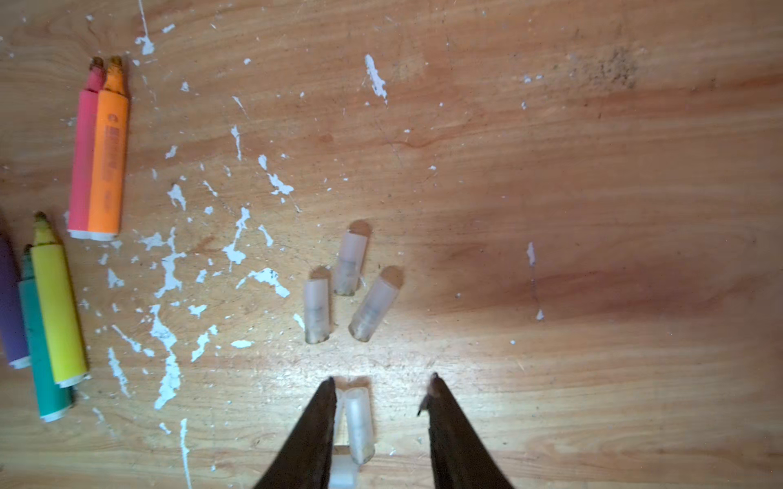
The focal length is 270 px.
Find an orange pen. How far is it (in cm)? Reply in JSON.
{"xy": [112, 100], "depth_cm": 19.4}
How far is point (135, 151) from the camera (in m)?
0.20
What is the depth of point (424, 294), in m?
0.17
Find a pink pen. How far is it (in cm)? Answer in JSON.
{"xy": [88, 97], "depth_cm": 19.5}
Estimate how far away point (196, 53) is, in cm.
19.6
